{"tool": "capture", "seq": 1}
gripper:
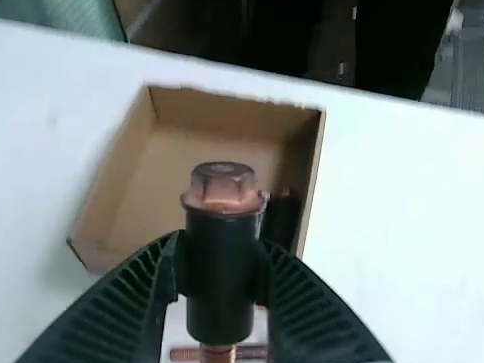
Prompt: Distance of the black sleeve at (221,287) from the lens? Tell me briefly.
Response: The depth of the black sleeve at (221,287) is 12.6 cm.

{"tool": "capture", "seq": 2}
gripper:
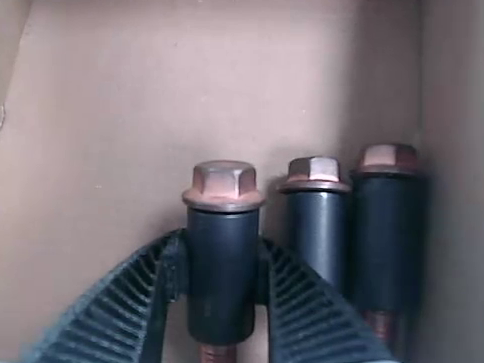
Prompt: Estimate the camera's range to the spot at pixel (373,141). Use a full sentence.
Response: From where the picture was taken, the spot at pixel (373,141) is about 14.7 cm away.

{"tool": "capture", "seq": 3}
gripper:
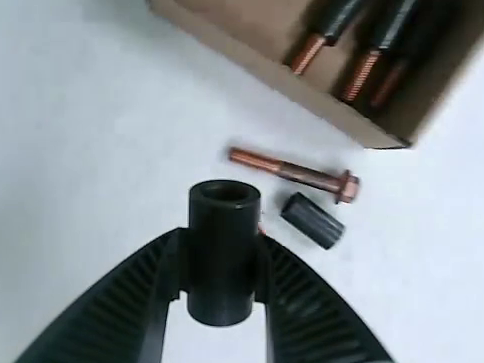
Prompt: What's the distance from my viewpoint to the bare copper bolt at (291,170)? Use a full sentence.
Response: The camera's distance to the bare copper bolt at (291,170) comes out to 25.1 cm.

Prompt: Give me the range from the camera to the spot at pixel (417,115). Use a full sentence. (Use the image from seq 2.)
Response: The depth at the spot at pixel (417,115) is 14.6 cm.

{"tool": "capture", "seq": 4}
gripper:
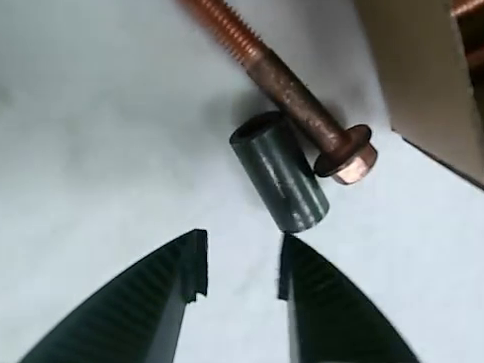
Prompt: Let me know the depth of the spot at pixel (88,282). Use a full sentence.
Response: From where the picture was taken, the spot at pixel (88,282) is about 15.3 cm away.

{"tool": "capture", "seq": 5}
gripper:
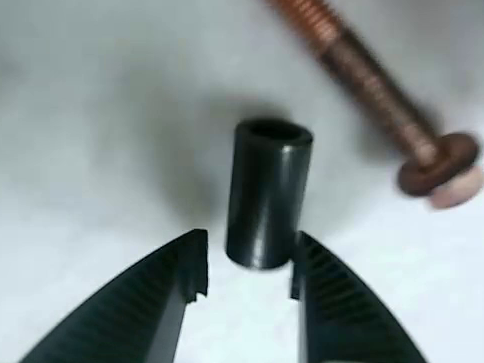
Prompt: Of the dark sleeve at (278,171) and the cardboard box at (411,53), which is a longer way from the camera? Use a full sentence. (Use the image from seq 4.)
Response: Of the dark sleeve at (278,171) and the cardboard box at (411,53), the one farther from the camera is the dark sleeve.

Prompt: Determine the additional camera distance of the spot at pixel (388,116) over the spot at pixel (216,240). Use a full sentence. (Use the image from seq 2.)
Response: The spot at pixel (388,116) sits deeper in the scene than the spot at pixel (216,240), by 3.0 cm.

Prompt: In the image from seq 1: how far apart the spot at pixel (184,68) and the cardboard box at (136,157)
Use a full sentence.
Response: The estimated distance from the cardboard box at (136,157) to the spot at pixel (184,68) is 13.5 cm.

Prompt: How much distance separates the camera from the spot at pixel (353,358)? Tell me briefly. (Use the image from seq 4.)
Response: The depth of the spot at pixel (353,358) is 8.3 cm.

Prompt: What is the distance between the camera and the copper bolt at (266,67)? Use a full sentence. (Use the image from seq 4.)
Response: Relative to the camera, the copper bolt at (266,67) sits at a depth of 12.5 cm.

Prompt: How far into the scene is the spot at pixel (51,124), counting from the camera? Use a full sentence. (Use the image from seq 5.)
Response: The spot at pixel (51,124) lies at roughly 11.0 cm from the camera.

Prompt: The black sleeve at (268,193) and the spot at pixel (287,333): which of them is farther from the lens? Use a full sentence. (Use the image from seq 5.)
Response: Comparing the spot at pixel (287,333) and the black sleeve at (268,193), the more distant object is the spot at pixel (287,333).

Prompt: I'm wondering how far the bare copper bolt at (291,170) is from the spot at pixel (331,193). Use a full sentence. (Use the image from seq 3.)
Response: Between the spot at pixel (331,193) and the bare copper bolt at (291,170), the distance is 3.0 cm.

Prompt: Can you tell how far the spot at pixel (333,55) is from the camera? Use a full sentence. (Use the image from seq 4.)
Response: Judging by eye, the spot at pixel (333,55) is 13.6 cm from the camera.

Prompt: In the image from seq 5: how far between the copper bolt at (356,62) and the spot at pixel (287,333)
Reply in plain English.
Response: Straight-line distance, the copper bolt at (356,62) to the spot at pixel (287,333): 8.6 cm.

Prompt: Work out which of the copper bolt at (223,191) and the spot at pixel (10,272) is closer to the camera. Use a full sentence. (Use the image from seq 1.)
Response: Of the two, the copper bolt at (223,191) and the spot at pixel (10,272), the one nearest the camera is the copper bolt at (223,191).

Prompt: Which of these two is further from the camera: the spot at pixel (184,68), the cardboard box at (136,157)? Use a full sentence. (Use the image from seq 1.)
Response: Measured from the camera, the farther of the spot at pixel (184,68) and the cardboard box at (136,157) is the spot at pixel (184,68).

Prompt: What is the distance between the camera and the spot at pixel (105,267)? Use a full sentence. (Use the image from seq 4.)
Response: The range from the camera to the spot at pixel (105,267) is 15.2 cm.

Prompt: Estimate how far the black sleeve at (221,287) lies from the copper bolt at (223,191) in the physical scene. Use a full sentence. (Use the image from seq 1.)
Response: The distance from the copper bolt at (223,191) to the black sleeve at (221,287) is 2.8 cm.

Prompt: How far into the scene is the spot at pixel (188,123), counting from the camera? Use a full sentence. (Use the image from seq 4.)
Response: The camera sees the spot at pixel (188,123) at a depth of 13.8 cm.

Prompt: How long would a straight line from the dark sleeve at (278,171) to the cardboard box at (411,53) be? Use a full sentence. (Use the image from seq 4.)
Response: The 3D distance between the dark sleeve at (278,171) and the cardboard box at (411,53) comes to 4.6 cm.

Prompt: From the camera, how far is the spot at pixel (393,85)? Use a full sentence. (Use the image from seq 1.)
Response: The spot at pixel (393,85) lies at roughly 105.4 cm from the camera.

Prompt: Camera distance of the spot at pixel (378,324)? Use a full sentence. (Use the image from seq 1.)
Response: Relative to the camera, the spot at pixel (378,324) sits at a depth of 31.1 cm.

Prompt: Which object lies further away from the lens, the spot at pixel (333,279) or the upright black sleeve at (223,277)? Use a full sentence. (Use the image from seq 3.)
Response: Out of the spot at pixel (333,279) and the upright black sleeve at (223,277), the one further from the camera is the spot at pixel (333,279).

